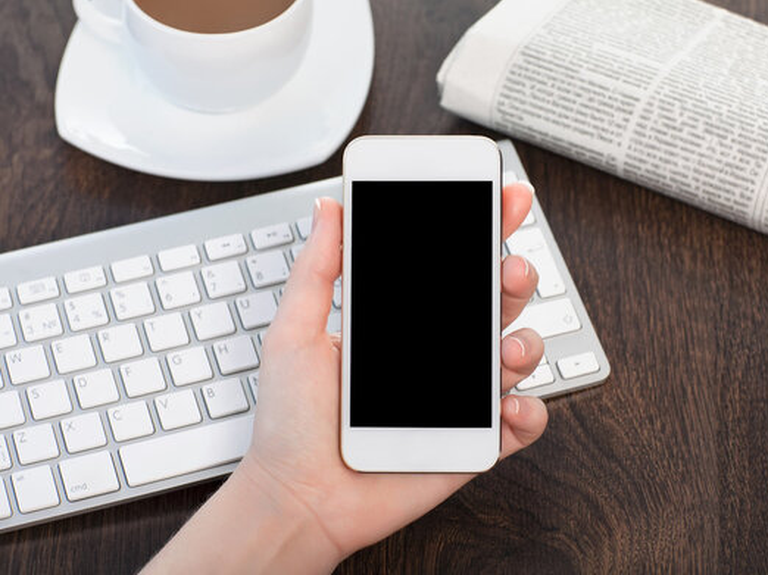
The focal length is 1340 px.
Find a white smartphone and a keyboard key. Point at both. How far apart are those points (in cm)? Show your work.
White smartphone: at (420, 305), depth ≈ 53.5 cm
Keyboard key: at (186, 450), depth ≈ 54.6 cm
Gap in the image plane ≈ 11.2 cm
Depth gap = 54.6 − 53.5 = 1.1 cm
Straight-line distance = √(gap in the image plane² + depth gap²) = √(11.2² + 1.1²) = 11.3 cm
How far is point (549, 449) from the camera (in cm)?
56.7
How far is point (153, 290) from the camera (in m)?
0.577
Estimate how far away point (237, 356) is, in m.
0.565
